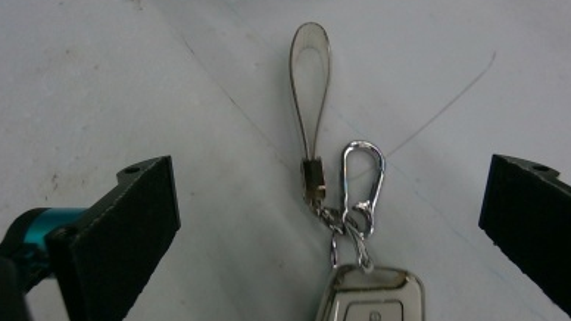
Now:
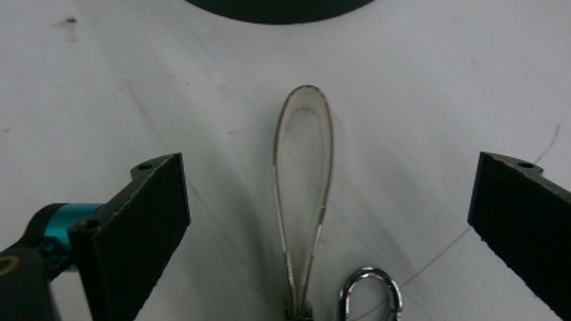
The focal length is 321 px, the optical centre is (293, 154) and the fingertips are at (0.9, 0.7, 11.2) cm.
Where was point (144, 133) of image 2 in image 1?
[194, 66]
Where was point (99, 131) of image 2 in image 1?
[161, 66]
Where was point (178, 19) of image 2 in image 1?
out of view
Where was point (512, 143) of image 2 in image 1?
[460, 65]
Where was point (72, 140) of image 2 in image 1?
[143, 72]
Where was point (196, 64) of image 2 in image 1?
[229, 21]
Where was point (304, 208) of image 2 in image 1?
[312, 109]
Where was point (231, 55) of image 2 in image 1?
[254, 15]
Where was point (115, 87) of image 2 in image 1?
[172, 38]
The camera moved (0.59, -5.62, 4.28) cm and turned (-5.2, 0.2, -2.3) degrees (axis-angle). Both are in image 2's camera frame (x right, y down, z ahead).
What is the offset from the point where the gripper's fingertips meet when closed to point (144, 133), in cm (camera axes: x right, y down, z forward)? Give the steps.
Same point in image 1: (194, 66)
Lens distortion: small
With the camera's turn undone = (194, 66) rotated by (5.2, -0.2, 2.3) degrees = (194, 30)
Shift in y = 30 - 133 = -103 px
Pixels from centre = 30 - 154 = -124 px
Depth = (focal length * move down - pixels from centre * move ahead) / shift = (321 * (-5.62) - (-124) * 4.28) / (-103) = (-1804.02 - (-530.72)) / (-103) = -1273.3 / (-103) = 12.4 cm
Right of the camera = (x - centre x) * depth / focal length = (144 - 293) * 12.4 / 321 = -5.8 cm
Down from the camera = (y - centre y) * depth / focal length = (133 - 154) * 12.4 / 321 = -0.8 cm
Offset = (right, down, depth) - fingertips = (-5.8, -0.8, 12.4) - (0.9, 0.7, 11.2) = (-6.7, -1.5, 1.2) cm
Between the fingers? no
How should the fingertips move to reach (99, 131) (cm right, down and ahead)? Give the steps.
Same point in image 1: (161, 66)
Lens distortion: small
With the camera's turn undone = (161, 66) rotated by (5.2, -0.2, 2.3) degrees = (160, 28)
Shift in y = 28 - 131 = -103 px
Pixels from centre = 28 - 154 = -126 px
Depth = (focal length * move down - pixels from centre * move ahead) / shift = (321 * (-5.62) - (-126) * 4.28) / (-103) = (-1804.02 - (-539.28)) / (-103) = -1264.74 / (-103) = 12.3 cm
Right of the camera = (x - centre x) * depth / focal length = (99 - 293) * 12.3 / 321 = -7.4 cm
Down from the camera = (y - centre y) * depth / focal length = (131 - 154) * 12.3 / 321 = -0.9 cm
Offset = (right, down, depth) - fingertips = (-7.4, -0.9, 12.3) - (0.9, 0.7, 11.2) = (-8.3, -1.6, 1.1) cm
Between the fingers? no
